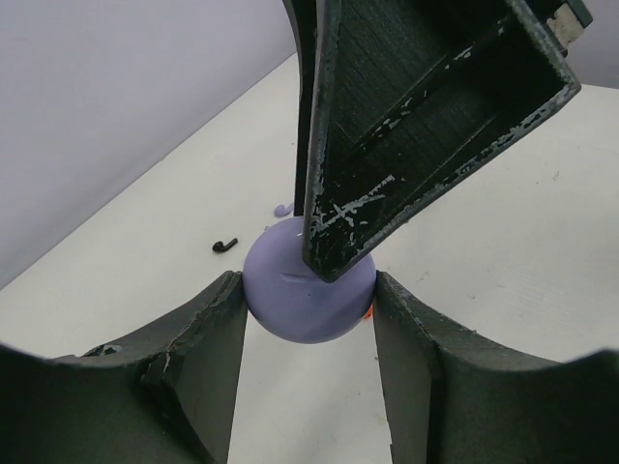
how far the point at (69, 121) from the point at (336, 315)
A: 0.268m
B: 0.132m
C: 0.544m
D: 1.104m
C
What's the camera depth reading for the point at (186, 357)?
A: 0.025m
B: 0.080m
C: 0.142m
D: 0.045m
B
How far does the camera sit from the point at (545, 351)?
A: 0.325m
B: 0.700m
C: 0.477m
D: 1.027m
A
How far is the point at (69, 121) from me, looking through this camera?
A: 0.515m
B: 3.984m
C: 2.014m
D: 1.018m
A
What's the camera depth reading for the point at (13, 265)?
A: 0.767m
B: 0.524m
B
